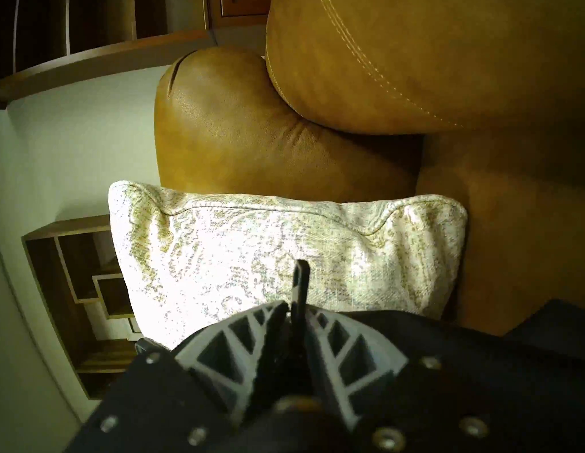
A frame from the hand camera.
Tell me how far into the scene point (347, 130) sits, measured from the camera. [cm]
About 37.3 cm.

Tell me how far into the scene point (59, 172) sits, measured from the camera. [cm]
About 139.9 cm.

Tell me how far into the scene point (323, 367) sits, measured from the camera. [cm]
About 7.6 cm.

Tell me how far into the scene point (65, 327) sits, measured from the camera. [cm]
About 141.9 cm.

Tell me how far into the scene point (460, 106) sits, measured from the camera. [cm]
About 14.2 cm.

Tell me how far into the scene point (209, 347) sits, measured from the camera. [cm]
About 8.4 cm.

